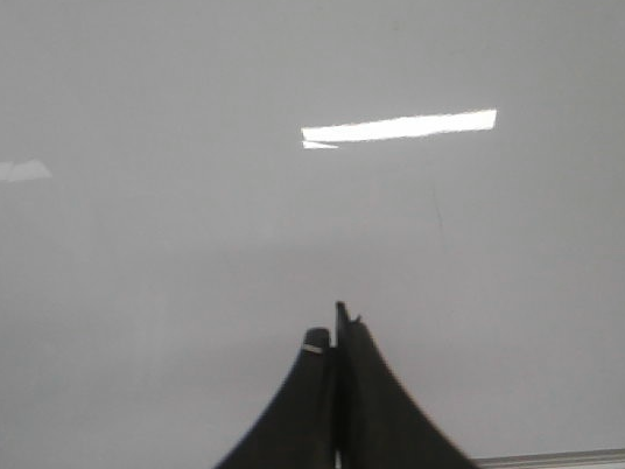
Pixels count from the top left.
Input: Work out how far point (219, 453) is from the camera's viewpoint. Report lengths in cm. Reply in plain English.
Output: Close to 36.7 centimetres.
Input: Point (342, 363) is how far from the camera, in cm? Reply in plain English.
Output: I'd say 9.7 centimetres.
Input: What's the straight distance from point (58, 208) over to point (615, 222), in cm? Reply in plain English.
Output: Approximately 33.5 centimetres.
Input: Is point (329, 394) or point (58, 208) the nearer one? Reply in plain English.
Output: Point (329, 394) is closer.
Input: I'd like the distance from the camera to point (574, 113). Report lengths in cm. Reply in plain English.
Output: 33.0 centimetres, roughly.
